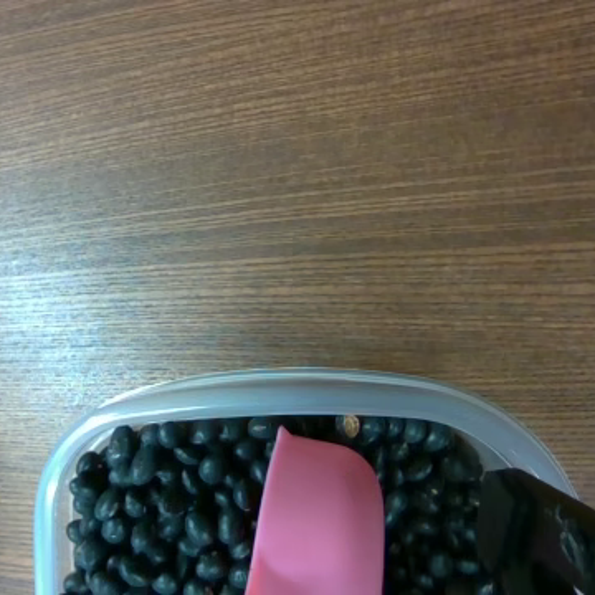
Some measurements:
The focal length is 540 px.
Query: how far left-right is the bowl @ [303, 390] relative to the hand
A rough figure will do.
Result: Right: 19 mm.
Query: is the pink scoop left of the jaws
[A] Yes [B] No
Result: B
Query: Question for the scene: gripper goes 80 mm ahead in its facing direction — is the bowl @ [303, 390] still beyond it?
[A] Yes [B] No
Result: B
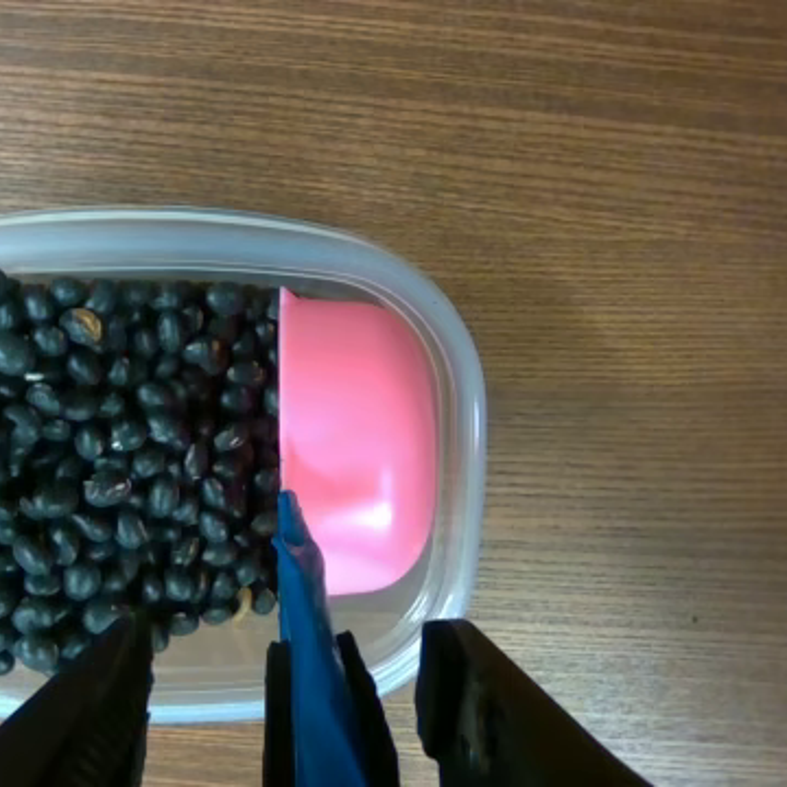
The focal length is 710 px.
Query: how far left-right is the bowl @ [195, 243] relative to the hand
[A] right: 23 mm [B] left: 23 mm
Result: B
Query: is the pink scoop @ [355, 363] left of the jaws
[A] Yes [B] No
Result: B
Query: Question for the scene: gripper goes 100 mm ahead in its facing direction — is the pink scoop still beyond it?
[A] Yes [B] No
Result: B
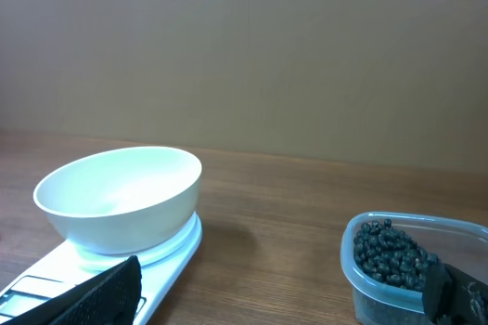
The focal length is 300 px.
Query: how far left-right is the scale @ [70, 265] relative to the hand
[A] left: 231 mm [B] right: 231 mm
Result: A
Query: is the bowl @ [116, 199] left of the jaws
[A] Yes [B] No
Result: A
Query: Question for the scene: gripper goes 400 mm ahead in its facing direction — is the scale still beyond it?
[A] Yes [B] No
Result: B
